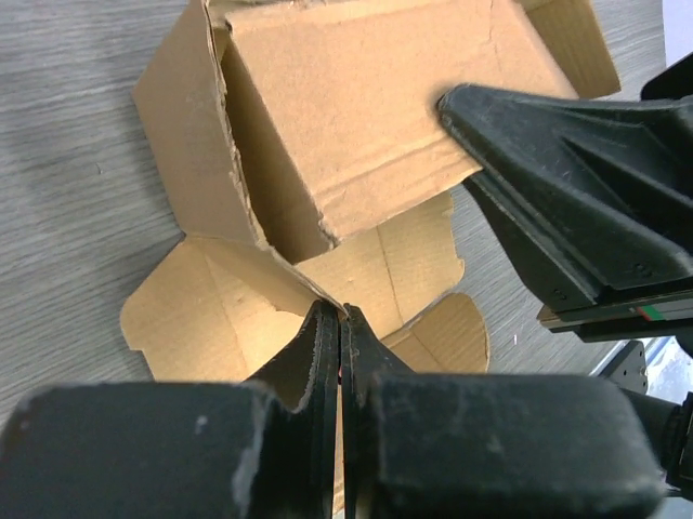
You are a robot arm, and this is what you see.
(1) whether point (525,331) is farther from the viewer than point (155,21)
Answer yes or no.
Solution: Yes
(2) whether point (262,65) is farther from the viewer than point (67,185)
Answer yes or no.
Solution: No
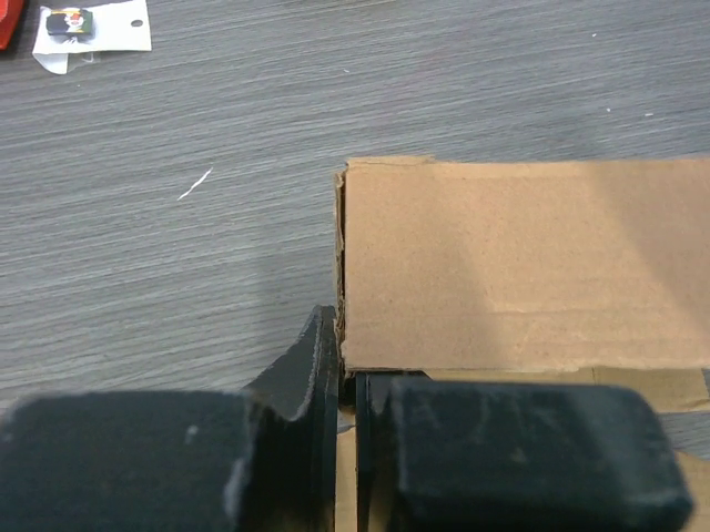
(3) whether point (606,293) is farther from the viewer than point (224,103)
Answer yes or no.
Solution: No
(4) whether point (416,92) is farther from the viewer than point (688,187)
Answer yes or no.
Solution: Yes
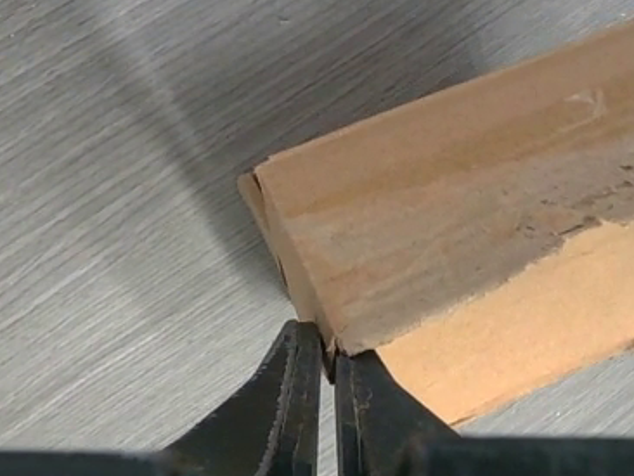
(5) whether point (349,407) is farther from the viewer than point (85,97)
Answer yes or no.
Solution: No
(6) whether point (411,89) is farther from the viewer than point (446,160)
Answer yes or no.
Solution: Yes
